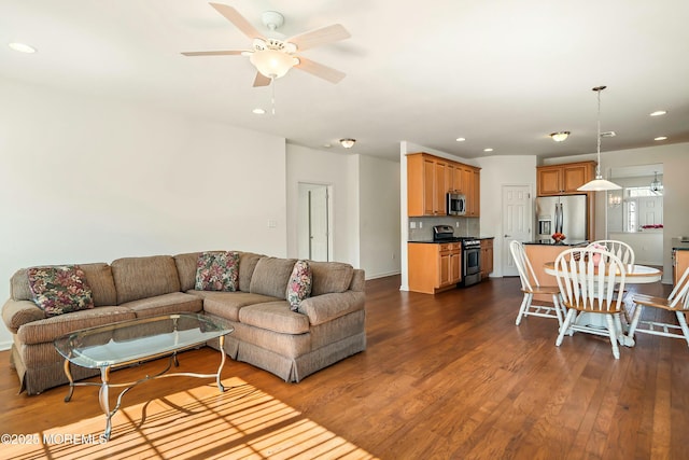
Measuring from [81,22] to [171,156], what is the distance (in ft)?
7.15

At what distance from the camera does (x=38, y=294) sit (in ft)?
9.44

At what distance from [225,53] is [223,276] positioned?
2.39 m

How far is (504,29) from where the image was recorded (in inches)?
98.3

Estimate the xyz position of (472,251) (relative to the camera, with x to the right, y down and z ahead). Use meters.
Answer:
(2.40, 0.40, 6.54)

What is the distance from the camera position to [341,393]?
2453 mm

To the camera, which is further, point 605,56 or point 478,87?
point 478,87

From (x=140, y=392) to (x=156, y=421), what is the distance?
488mm

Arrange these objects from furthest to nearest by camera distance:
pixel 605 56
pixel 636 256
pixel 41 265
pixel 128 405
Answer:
pixel 636 256 → pixel 41 265 → pixel 605 56 → pixel 128 405

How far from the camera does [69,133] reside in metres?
3.73

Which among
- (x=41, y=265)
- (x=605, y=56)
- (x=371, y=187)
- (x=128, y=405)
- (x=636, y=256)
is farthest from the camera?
(x=636, y=256)

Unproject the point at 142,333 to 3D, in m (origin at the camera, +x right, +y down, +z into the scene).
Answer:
(-1.51, 0.77, 2.60)

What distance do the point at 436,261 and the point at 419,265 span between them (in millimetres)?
360

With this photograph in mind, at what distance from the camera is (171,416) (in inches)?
86.6

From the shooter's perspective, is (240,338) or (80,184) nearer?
(240,338)

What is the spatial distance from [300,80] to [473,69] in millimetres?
1614

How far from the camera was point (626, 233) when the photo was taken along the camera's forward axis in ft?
30.5

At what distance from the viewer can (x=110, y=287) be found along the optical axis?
11.1ft

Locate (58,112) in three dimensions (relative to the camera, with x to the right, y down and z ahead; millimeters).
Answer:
(-3014, -1237, 3670)

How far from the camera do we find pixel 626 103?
13.5 feet

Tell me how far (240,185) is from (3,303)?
2.87 meters

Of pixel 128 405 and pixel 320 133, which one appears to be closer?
pixel 128 405

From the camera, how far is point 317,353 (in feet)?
9.14
